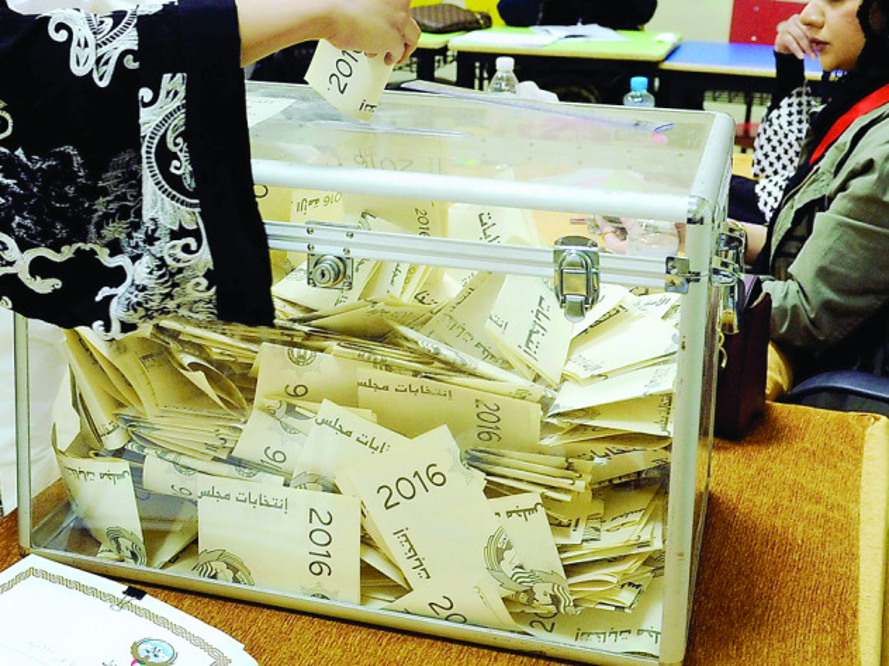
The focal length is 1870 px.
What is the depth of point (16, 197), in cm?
147.4
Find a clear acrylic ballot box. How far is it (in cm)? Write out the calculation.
Pixel: (426, 381)
Edge pixels: (21, 529), (736, 270)
Span in pixels = √((736 - 21)² + (529 - 270)²) = 760 px
Real span ≈ 61.7 cm
Depth = focal length · real span / span in pixels = 1870 · 61.7 / 760 = 151.8 cm
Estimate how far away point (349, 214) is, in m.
1.52
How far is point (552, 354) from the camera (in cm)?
152.1
